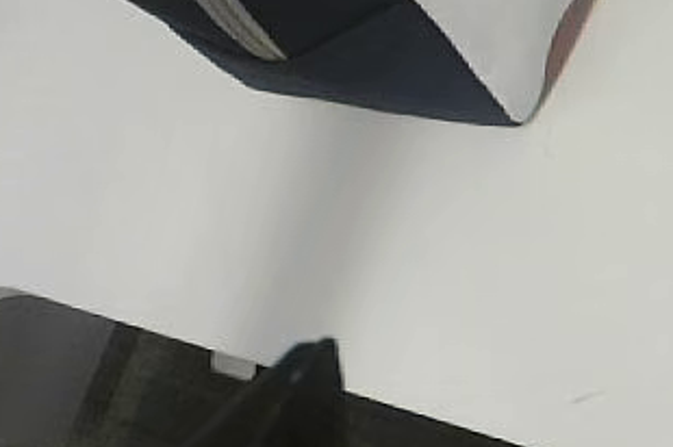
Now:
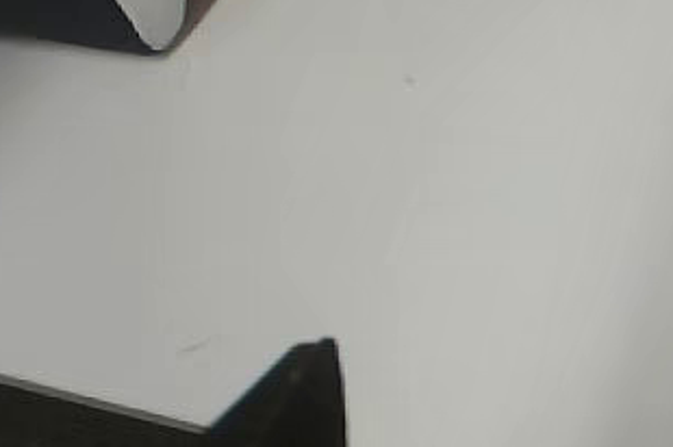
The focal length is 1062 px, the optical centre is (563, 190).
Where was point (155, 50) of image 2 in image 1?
[519, 123]
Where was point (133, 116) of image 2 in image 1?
[507, 183]
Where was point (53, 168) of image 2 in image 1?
[448, 233]
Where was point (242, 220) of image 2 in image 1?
[608, 285]
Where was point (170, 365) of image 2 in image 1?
[562, 417]
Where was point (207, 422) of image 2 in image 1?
out of view
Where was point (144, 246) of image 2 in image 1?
[529, 307]
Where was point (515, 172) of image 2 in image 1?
out of view
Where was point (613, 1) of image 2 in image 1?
out of view
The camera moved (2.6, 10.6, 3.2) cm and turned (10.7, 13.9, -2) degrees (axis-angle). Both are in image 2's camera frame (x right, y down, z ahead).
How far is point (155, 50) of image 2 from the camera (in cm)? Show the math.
Same point in image 1: (519, 123)
Lens distortion: small
Corrected for the turn = (519, 123) rotated by (-10.7, -13.9, 2) degrees = (250, 318)
Disparity in y = 318 - 50 = 268 px
Pixels from centre = 318 - 190 = 128 px
Depth = (focal length * move down - pixels from centre * move ahead) / disparity = (1062 * 10.6 - 128 * 3.2) / 268 = (11257.2 - 409.6) / 268 = 10847.6 / 268 = 40.5 cm
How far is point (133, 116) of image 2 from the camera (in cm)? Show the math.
Same point in image 1: (507, 183)
Lens distortion: small
Corrected for the turn = (507, 183) rotated by (-10.7, -13.9, 2) degrees = (233, 382)
Disparity in y = 382 - 116 = 266 px
Pixels from centre = 382 - 190 = 192 px
Depth = (focal length * move down - pixels from centre * move ahead) / disparity = (1062 * 10.6 - 192 * 3.2) / 266 = (11257.2 - 614.4) / 266 = 10642.8 / 266 = 40.0 cm
